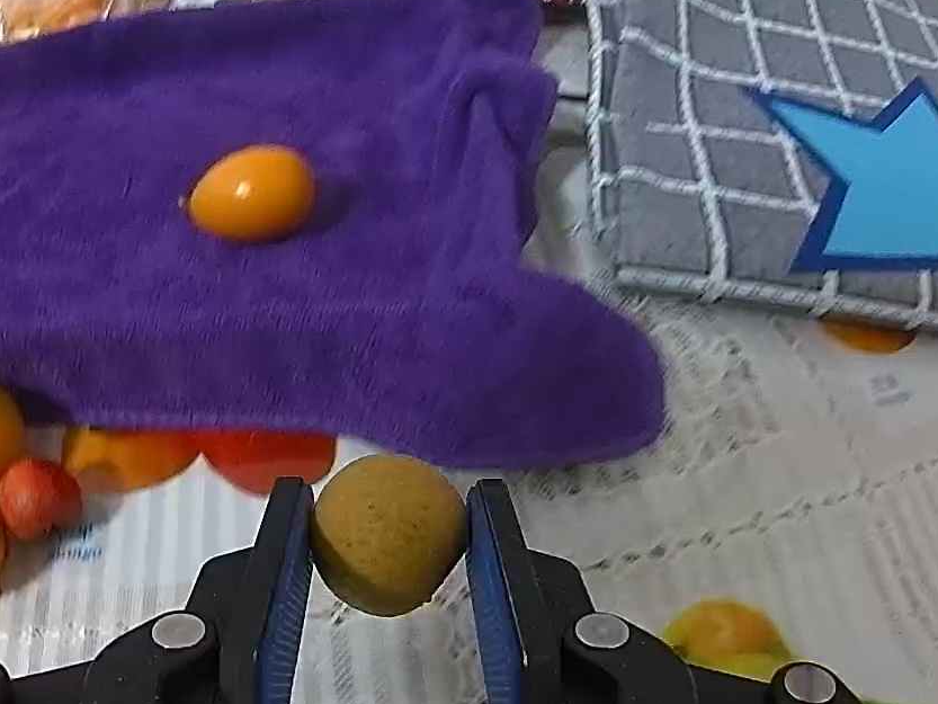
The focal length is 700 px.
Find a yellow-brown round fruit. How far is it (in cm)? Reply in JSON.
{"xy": [391, 529], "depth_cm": 10.4}
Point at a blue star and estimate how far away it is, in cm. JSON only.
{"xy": [911, 199], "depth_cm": 20.8}
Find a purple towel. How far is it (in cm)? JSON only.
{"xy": [41, 255], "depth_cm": 23.9}
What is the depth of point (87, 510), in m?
0.175
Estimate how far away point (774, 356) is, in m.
0.192
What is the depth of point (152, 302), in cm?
21.9
